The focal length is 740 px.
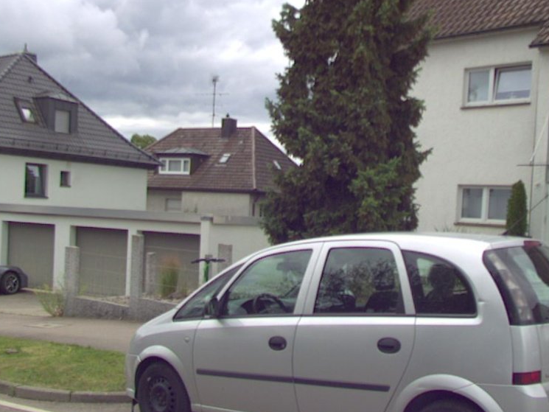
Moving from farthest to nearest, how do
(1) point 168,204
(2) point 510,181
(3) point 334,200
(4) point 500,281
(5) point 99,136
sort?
(1) point 168,204, (5) point 99,136, (2) point 510,181, (3) point 334,200, (4) point 500,281

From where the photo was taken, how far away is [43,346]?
11496 millimetres

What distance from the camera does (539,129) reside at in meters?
15.6

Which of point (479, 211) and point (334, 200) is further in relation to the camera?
point (479, 211)

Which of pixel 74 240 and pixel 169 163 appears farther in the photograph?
pixel 169 163

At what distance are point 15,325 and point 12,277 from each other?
308 inches

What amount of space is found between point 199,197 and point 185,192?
97cm

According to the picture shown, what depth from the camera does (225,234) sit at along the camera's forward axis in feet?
69.3

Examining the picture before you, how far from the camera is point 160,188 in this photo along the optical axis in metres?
45.7

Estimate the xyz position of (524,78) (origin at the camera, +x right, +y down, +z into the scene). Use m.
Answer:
(5.75, -2.84, 17.08)

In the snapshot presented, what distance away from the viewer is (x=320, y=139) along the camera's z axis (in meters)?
12.9

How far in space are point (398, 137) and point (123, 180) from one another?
24820 mm

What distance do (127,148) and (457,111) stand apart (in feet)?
72.9

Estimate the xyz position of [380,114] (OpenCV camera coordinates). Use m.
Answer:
(1.81, -1.50, 12.58)

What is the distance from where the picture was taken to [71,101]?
1404 inches

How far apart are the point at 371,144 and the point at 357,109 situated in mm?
618

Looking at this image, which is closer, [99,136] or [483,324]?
[483,324]

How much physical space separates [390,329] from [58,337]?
9.30 m

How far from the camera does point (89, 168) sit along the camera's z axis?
3413 centimetres

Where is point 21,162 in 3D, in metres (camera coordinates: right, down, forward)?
(-10.74, -1.77, 31.23)

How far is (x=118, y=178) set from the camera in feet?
117

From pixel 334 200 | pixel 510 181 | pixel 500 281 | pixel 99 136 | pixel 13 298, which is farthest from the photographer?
pixel 99 136

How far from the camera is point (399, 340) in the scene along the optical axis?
4.52m
